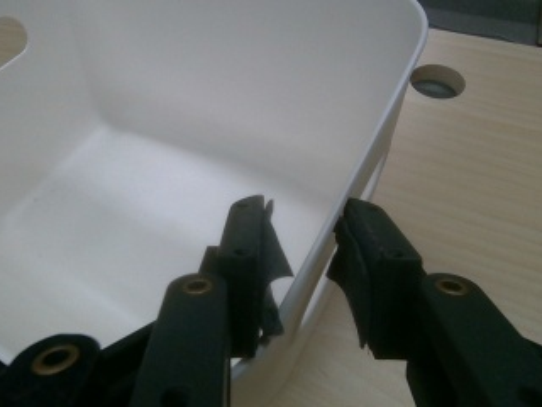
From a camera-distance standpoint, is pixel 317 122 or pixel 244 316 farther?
pixel 317 122

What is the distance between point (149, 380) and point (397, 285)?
0.048 metres

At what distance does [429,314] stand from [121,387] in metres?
0.053

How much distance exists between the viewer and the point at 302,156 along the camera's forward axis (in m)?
0.261

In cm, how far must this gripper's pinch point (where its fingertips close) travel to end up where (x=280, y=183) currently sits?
16.5

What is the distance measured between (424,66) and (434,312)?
344 mm

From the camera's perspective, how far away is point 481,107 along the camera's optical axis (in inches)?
12.43

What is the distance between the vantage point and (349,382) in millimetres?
208

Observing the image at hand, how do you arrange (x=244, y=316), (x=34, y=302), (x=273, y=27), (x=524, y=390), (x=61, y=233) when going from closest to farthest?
(x=524, y=390)
(x=244, y=316)
(x=273, y=27)
(x=34, y=302)
(x=61, y=233)

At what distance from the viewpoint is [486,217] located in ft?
0.851

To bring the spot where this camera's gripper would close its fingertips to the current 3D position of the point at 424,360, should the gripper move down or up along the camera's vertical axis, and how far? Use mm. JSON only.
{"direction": "down", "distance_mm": 23}

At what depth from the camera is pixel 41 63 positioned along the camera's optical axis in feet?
0.882

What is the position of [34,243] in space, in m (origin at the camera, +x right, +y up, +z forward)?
(-0.171, -0.029, 0.264)

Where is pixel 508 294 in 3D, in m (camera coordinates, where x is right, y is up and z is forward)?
(0.149, -0.057, 0.230)

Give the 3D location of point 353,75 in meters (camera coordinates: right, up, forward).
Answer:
(0.046, 0.071, 0.205)

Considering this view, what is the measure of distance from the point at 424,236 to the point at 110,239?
0.221m

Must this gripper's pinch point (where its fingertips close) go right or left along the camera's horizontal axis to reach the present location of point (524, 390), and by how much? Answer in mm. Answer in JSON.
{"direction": "right", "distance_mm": 24}

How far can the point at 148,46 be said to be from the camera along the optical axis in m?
0.266

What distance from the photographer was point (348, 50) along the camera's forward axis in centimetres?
19.8

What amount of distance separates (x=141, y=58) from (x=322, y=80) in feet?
0.477

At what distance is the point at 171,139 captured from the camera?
11.92 inches

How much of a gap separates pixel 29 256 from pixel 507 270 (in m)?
0.325

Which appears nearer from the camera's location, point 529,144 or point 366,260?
point 366,260

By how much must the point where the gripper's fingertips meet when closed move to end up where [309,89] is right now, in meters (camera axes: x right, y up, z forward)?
(0.015, 0.077, 0.114)

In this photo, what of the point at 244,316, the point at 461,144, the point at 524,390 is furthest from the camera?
the point at 461,144

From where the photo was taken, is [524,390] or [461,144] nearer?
[524,390]

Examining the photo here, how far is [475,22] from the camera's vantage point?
135.0cm
